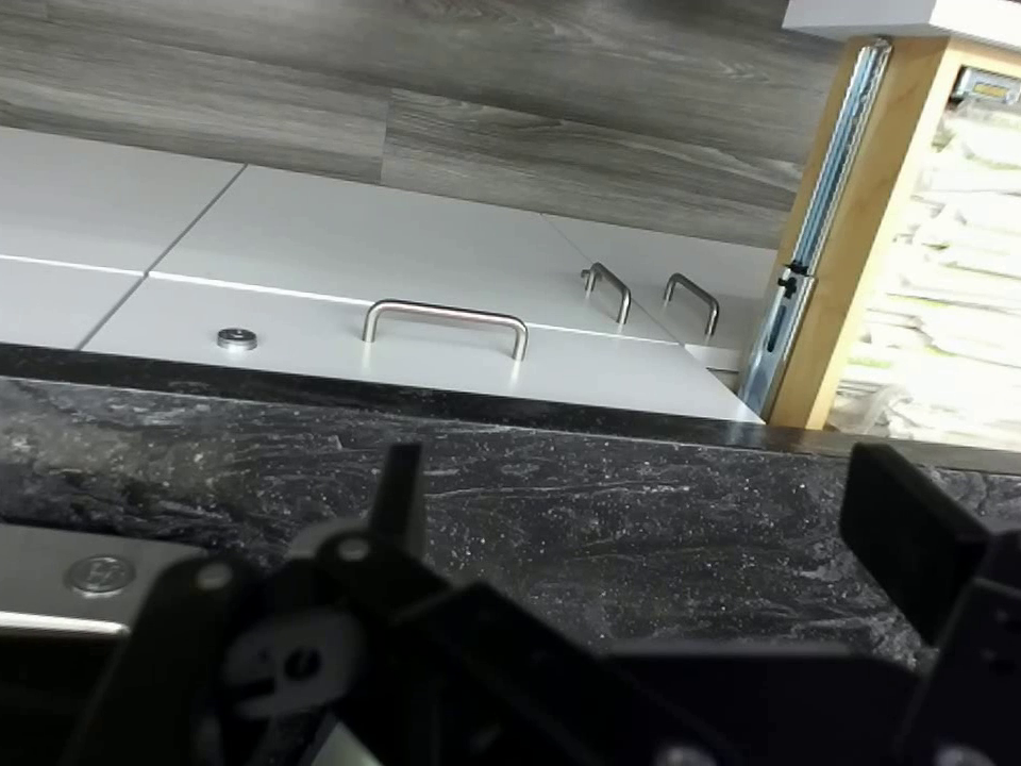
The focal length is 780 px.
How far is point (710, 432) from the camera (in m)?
0.45
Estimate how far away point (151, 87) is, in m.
1.12
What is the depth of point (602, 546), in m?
0.45
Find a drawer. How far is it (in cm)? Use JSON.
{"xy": [585, 368], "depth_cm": 55.1}
